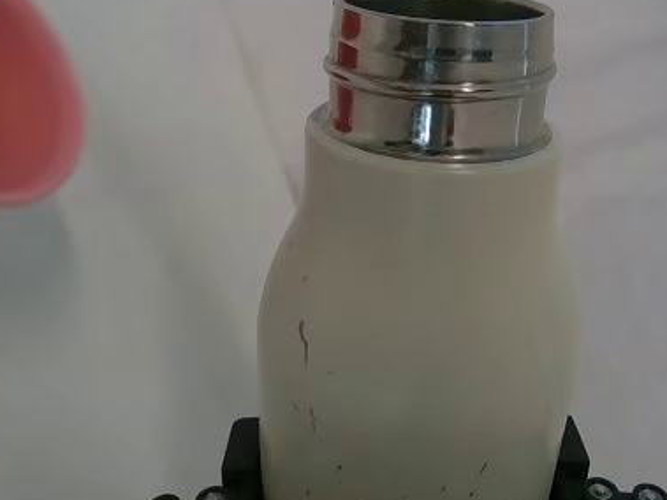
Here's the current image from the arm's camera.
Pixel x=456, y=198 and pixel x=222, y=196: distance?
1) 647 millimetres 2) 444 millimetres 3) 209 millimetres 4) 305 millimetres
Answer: 4) 305 millimetres
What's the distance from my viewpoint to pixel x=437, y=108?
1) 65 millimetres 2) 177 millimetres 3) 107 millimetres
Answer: 3) 107 millimetres
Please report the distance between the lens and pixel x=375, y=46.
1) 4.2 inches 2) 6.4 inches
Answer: 1) 4.2 inches
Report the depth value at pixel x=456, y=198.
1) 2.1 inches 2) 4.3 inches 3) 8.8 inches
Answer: 2) 4.3 inches
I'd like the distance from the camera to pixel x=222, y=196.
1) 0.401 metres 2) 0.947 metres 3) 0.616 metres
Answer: 1) 0.401 metres
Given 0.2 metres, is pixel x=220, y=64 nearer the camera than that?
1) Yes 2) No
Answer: 2) No
